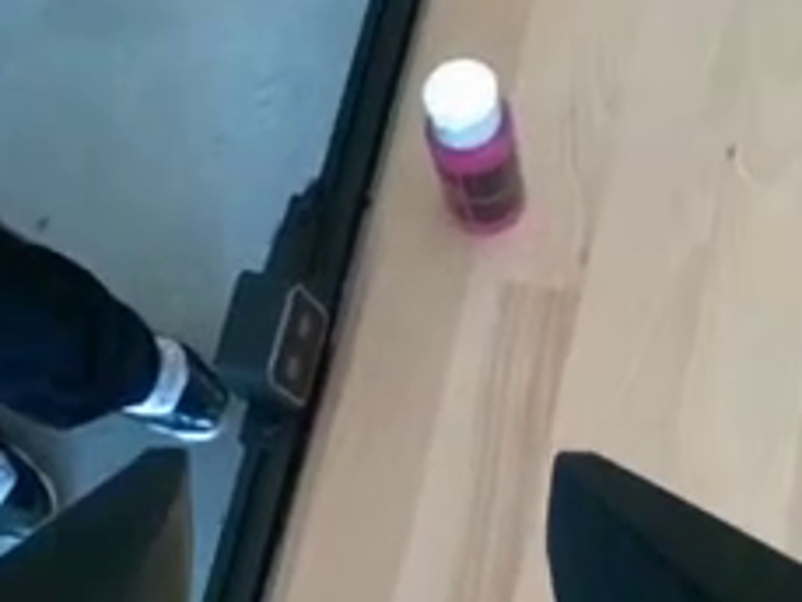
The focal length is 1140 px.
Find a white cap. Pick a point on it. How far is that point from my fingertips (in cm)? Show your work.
Where the fingertips would meet: pixel (385, 501), depth ~ 10.9 cm
White cap: pixel (464, 103), depth ~ 41.0 cm
Ahead = object depth - fingertip depth = 41.0 - 10.9 = 30.1 cm
Right of the fingertips ~ 5.8 cm
Down from the fingertips ~ -9.2 cm
Distance = sqrt(ahead**2 + right**2 + down**2) = sqrt(30.1**2 + 5.8**2 + (-9.2)**2) = 32.0 cm
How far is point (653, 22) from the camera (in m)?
0.507
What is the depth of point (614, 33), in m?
0.510
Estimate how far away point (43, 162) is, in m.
1.588
